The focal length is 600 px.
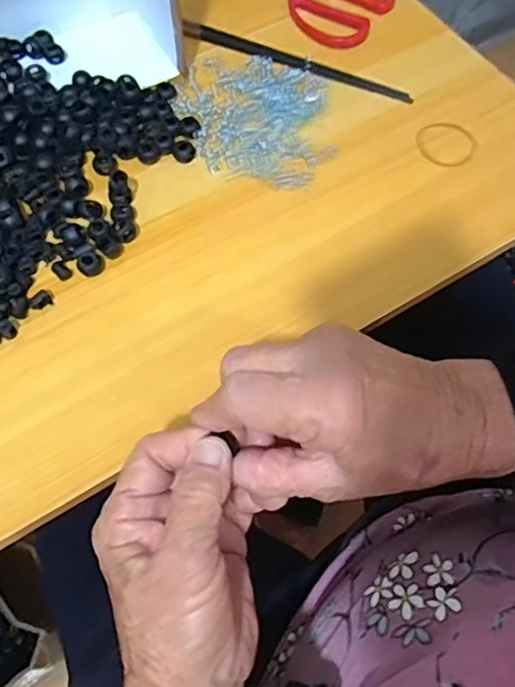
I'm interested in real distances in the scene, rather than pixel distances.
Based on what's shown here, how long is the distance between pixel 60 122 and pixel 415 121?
0.958 feet

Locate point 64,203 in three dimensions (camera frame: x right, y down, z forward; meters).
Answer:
(-0.142, -0.103, 0.438)

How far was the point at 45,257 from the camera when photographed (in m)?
0.428

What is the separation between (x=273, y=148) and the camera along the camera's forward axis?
0.472 m

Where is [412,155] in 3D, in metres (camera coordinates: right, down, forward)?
(0.126, -0.153, 0.477)

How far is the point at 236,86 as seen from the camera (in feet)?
1.652

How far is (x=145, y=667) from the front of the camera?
256 millimetres

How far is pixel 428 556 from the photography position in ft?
1.070

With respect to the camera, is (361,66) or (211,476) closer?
(211,476)

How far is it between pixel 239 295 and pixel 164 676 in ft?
0.785

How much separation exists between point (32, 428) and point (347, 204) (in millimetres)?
273

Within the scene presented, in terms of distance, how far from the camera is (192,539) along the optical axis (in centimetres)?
26.0

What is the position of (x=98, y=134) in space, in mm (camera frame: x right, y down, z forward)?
(-124, -163, 462)

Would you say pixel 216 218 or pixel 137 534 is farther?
pixel 216 218

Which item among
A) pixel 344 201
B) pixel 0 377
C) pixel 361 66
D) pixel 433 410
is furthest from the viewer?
pixel 361 66

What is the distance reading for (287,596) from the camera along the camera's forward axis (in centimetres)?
40.2

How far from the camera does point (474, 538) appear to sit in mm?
329

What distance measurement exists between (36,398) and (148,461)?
5.11 inches

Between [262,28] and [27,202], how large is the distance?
269 millimetres

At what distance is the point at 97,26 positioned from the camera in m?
0.542

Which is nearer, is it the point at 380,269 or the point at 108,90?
the point at 380,269

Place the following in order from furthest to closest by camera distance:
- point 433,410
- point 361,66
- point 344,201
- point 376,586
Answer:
point 361,66 > point 344,201 > point 376,586 > point 433,410

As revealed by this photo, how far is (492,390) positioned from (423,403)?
40 mm
